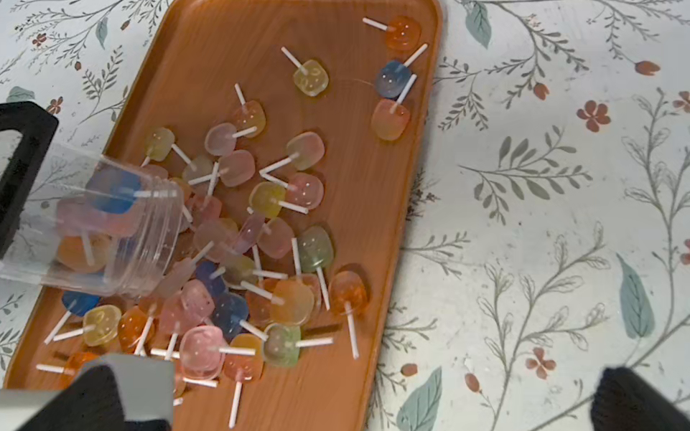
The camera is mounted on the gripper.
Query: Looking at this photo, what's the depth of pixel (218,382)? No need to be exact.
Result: 11 inches or so.
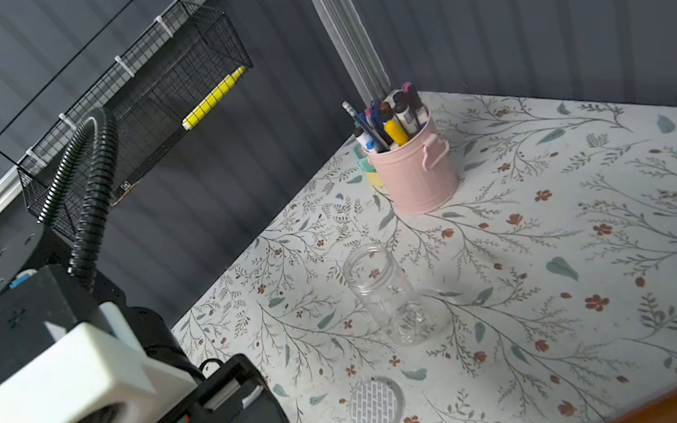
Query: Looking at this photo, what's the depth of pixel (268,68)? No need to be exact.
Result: 29 inches or so.
